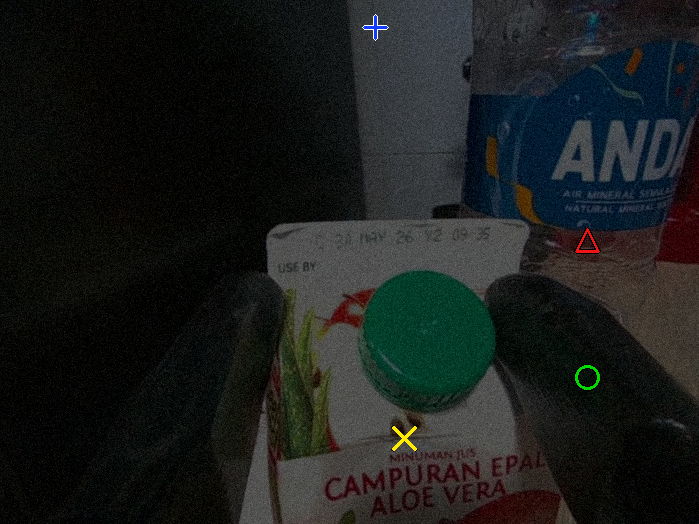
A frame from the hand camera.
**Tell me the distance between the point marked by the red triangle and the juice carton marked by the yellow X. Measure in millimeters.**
73 millimetres

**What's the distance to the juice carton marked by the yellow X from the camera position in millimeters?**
91 millimetres

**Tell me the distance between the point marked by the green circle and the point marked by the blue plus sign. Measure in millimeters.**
602 millimetres

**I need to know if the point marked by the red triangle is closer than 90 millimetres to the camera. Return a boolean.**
false

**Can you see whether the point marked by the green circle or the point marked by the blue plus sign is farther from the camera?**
the point marked by the blue plus sign

